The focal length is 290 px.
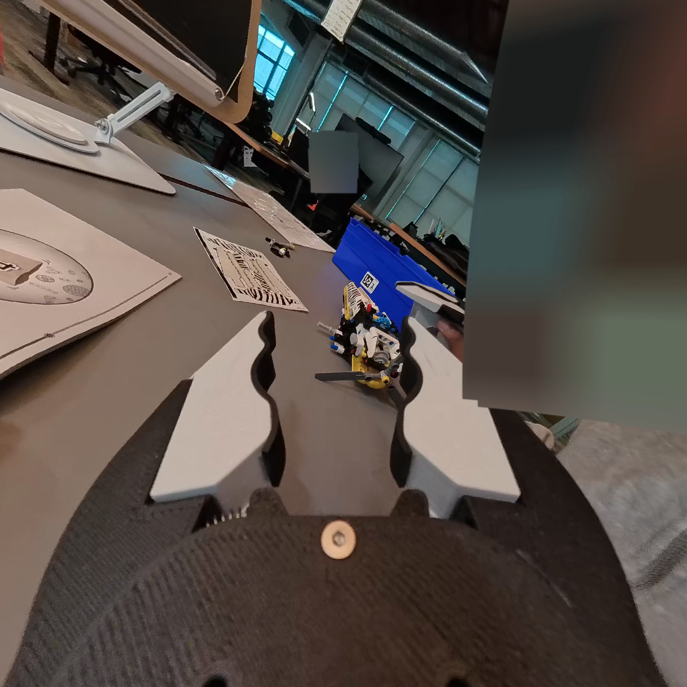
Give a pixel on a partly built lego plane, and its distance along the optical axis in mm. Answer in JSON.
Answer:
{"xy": [366, 340], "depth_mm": 301}

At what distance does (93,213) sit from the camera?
0.864 ft

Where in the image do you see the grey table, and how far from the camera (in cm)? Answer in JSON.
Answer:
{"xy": [156, 371], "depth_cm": 17.7}

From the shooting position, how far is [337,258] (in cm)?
66.1

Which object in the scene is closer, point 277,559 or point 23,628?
point 277,559

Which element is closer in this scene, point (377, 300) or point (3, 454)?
point (3, 454)

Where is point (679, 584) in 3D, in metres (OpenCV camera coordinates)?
(0.206, 0.147, 0.177)

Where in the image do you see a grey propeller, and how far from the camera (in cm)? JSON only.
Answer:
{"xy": [338, 376], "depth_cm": 27.4}

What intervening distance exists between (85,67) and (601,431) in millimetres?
5314

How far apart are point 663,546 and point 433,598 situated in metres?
0.263

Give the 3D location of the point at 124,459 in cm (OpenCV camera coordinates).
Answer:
(-5.1, 2.7, 6.7)

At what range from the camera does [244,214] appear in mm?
540

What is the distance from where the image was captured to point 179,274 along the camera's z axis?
0.892ft

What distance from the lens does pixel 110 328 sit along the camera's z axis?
182mm

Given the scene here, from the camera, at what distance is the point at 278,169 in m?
2.352

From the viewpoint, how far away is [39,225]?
0.209m

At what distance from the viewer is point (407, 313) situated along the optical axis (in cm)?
53.1

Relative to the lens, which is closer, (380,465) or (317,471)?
(317,471)

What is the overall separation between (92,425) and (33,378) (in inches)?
1.40

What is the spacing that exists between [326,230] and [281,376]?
2708mm
